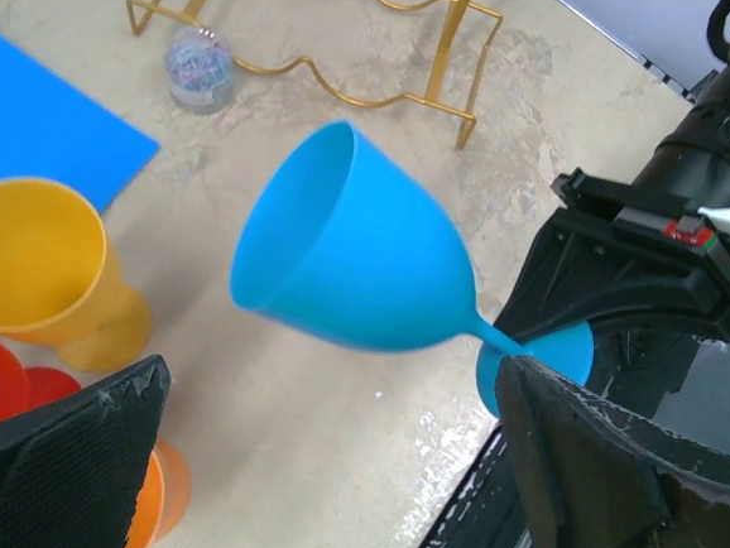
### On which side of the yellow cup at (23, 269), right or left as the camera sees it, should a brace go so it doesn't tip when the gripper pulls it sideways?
right

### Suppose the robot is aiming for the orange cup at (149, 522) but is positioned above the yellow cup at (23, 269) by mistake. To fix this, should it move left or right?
right

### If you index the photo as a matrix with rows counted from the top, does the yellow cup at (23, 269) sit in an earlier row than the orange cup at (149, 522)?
yes

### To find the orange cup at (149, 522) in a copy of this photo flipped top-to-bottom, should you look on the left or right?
left

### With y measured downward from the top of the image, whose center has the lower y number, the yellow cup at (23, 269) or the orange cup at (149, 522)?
the yellow cup

